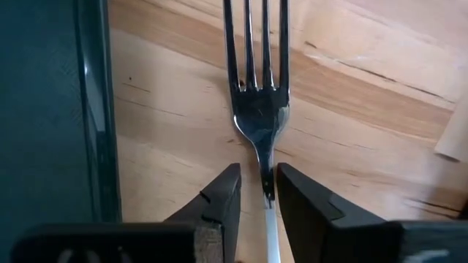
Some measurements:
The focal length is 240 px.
Straight-line range from the fingertips to the fork: 3.3 centimetres.
